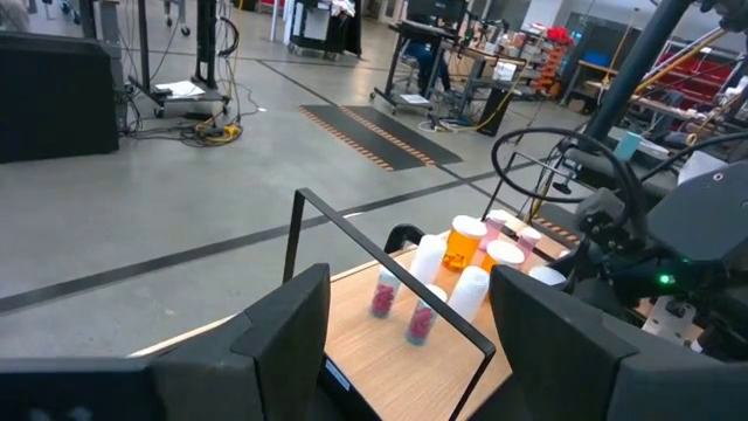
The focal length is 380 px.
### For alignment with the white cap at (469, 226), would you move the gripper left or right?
right

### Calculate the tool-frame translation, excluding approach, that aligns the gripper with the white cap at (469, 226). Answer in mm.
108 mm to the right, 128 mm down

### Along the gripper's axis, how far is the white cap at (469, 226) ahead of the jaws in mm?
362 mm

